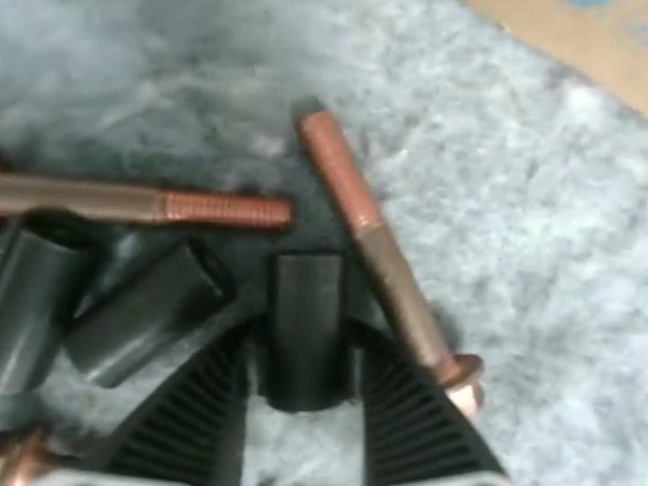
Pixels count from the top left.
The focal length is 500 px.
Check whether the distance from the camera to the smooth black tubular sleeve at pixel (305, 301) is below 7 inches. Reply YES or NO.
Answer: YES
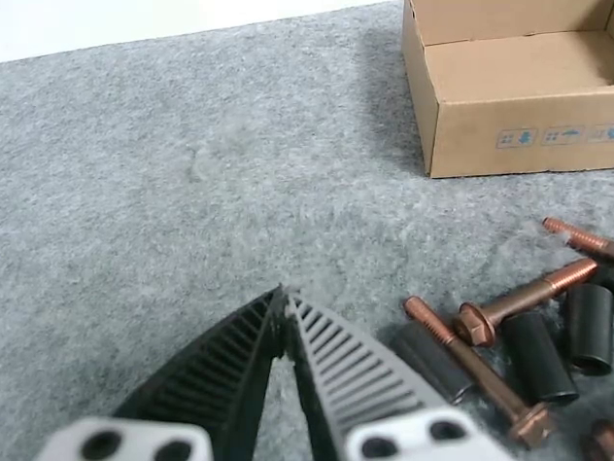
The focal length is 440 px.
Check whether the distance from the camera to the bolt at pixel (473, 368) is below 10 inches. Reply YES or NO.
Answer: YES
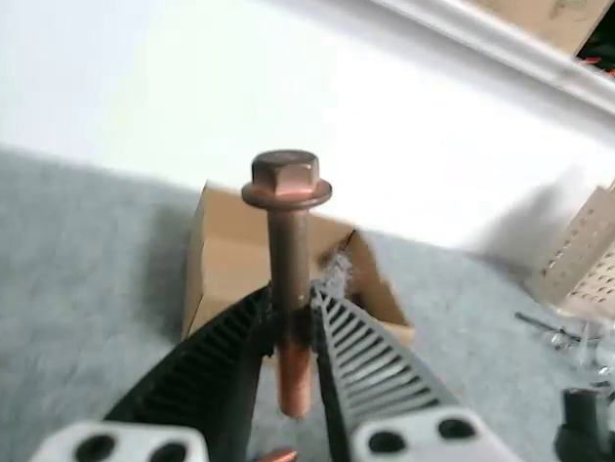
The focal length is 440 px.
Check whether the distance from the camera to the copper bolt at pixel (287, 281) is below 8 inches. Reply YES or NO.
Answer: YES
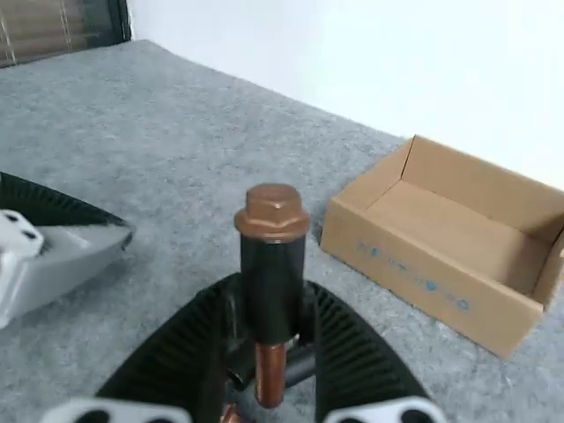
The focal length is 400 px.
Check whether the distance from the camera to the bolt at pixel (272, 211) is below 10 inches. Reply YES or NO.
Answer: YES
